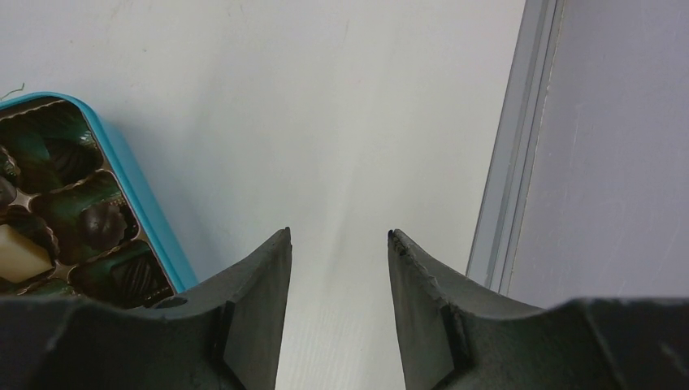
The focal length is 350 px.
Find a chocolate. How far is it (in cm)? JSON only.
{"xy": [101, 225], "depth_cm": 20.8}
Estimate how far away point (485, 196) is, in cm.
33.4
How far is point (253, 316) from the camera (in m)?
0.084
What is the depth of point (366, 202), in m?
0.293
